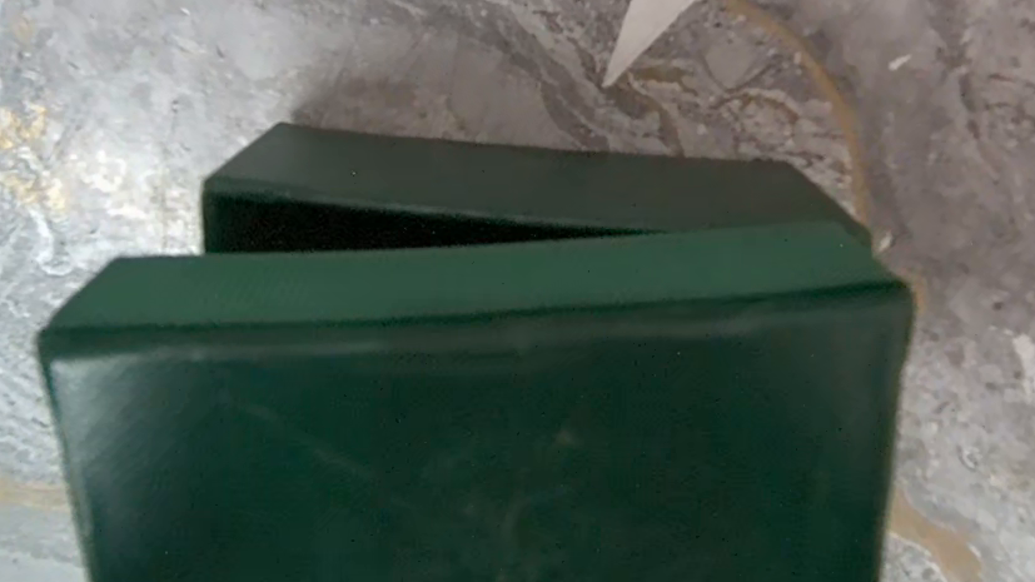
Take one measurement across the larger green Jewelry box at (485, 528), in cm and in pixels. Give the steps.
Real span ~ 7.8 cm
Opposite edges: (79, 528), (881, 528)
Span in the image = 881 - 79 = 802 px
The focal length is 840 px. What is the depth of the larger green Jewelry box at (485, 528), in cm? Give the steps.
Distance from the camera = focal length * real span / span in the image = 840 * 7.8 / 802 = 8.2 cm
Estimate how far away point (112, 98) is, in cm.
13.4
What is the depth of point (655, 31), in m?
0.128
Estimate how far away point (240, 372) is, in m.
0.076
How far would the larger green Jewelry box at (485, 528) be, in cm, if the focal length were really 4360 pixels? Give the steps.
Distance from the camera = focal length * real span / span in the image = 4360 * 7.8 / 802 = 42.4 cm
